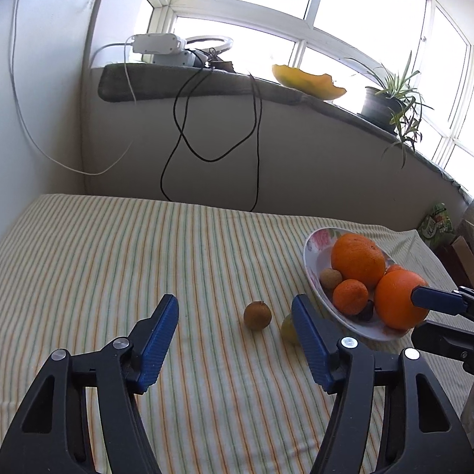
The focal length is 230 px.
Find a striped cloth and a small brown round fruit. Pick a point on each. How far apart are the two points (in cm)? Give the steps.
Striped cloth: pixel (80, 268), depth ≈ 19.4 cm
Small brown round fruit: pixel (257, 313), depth ≈ 18.8 cm
Difference in the image plane ≈ 18.2 cm
Depth difference = 19.4 - 18.8 = 0.6 cm
Distance = sqrt(difference in the image plane^2 + depth difference^2) = sqrt(18.2^2 + 0.6^2) = 18.2 cm
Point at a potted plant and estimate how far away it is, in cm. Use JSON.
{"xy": [394, 106], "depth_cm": 39.7}
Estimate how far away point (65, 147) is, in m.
0.322
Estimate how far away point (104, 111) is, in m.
0.351
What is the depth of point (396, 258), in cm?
34.8
